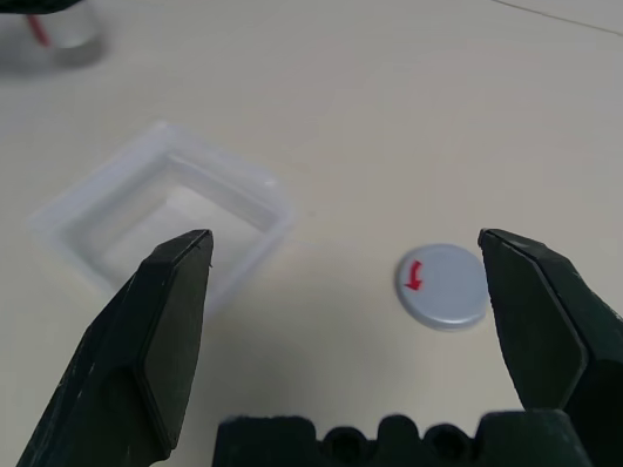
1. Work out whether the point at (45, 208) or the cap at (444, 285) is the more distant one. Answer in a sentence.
Of the point at (45, 208) and the cap at (444, 285), the more remote from the camera is the point at (45, 208).
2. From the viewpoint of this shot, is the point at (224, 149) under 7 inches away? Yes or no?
No.
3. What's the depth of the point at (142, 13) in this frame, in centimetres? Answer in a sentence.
The camera is separated from the point at (142, 13) by 52.6 centimetres.
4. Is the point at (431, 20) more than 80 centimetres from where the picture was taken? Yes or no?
No.
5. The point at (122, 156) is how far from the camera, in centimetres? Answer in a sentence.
The camera sees the point at (122, 156) at a depth of 36.6 centimetres.
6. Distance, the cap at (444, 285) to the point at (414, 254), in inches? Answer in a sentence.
distance from the cap at (444, 285) to the point at (414, 254) is roughly 1.1 inches
